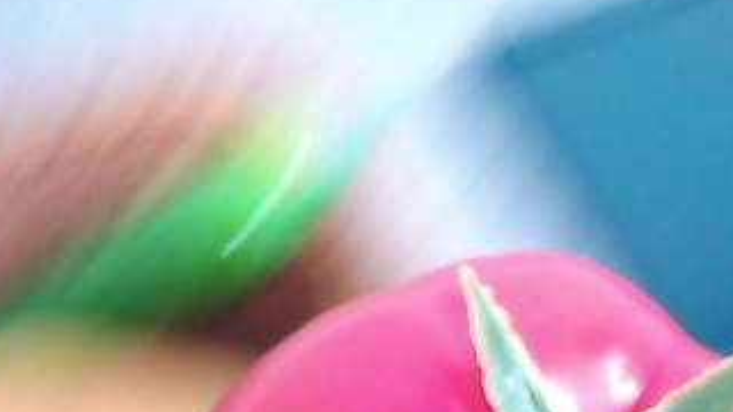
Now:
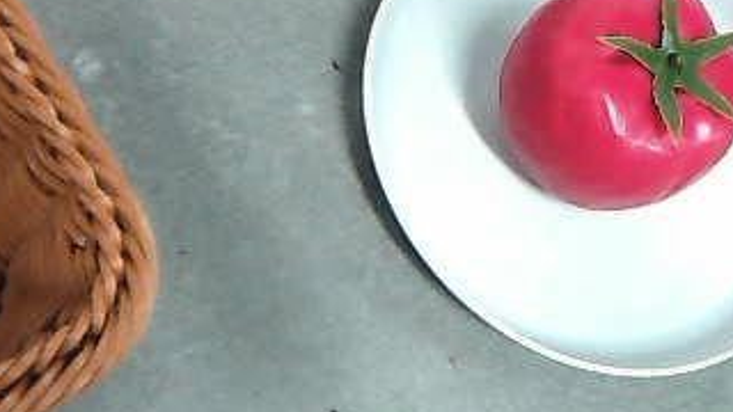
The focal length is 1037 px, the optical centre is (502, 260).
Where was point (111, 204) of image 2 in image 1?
out of view
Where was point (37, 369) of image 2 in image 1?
out of view
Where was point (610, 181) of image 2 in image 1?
out of view
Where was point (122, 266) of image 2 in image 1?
out of view
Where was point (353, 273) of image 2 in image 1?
out of view
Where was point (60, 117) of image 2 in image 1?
out of view
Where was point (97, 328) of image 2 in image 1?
out of view
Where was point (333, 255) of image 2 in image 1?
out of view
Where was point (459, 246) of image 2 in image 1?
out of view
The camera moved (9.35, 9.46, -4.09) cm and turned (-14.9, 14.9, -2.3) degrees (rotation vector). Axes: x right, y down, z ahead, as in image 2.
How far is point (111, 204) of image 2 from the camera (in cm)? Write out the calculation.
In image 1: out of view, so can't triangulate
Estimated depth ≈ 25.9 cm
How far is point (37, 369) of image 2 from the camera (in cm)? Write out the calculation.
In image 1: out of view, so can't triangulate
Estimated depth ≈ 24.6 cm
